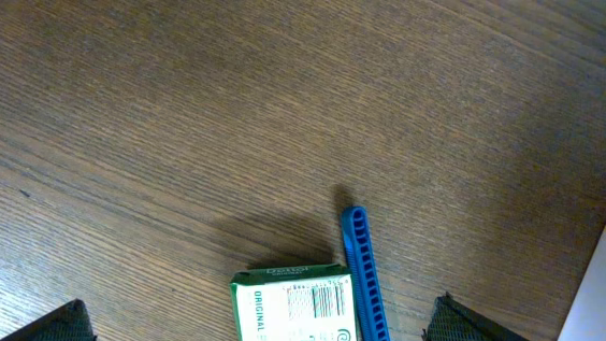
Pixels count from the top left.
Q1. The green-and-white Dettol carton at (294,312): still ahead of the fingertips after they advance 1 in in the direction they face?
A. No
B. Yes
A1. B.

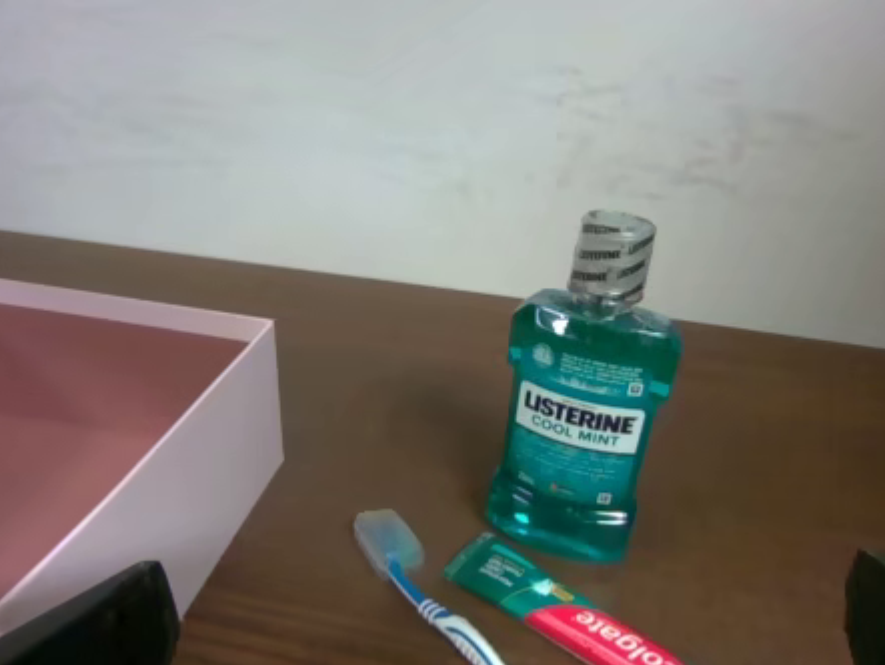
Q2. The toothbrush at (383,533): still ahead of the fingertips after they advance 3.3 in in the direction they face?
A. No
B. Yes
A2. B.

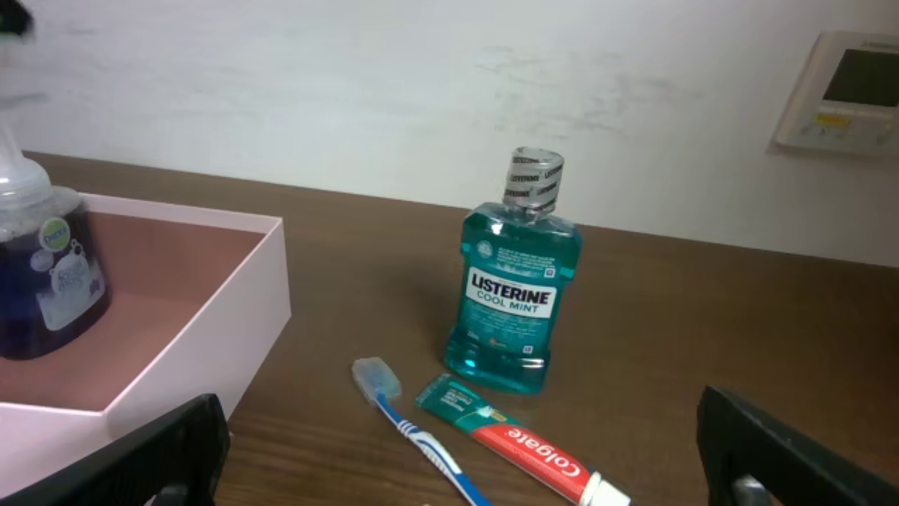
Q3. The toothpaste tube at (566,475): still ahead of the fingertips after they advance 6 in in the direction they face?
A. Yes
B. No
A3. B.

